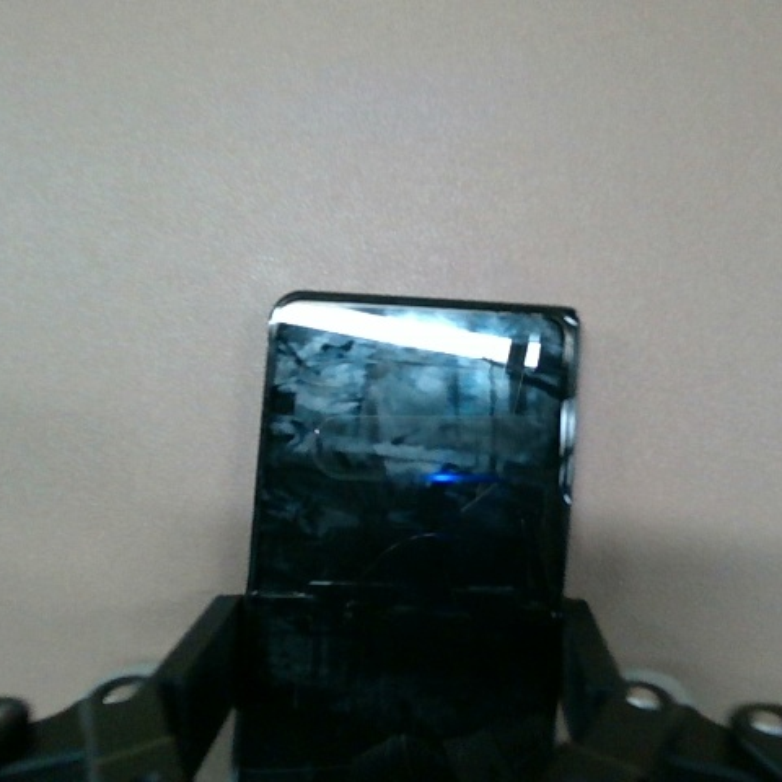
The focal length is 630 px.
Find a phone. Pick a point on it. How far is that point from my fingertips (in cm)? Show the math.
Where the fingertips would meet: at (405, 623), depth ≈ 16.4 cm
Phone: at (404, 601), depth ≈ 14.0 cm
Forward = object depth − fingertip depth = 14.0 − 16.4 = -2.4 cm
Right of the fingertips ≈ 0.1 cm
Down from the fingertips ≈ -1.3 cm
Total distance = √(forward² + right² + down²) = √((-2.4)² + 0.1² + (-1.3)²) = 2.7 cm
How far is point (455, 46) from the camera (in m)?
0.16
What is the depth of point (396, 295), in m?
0.16
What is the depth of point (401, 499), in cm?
14.2
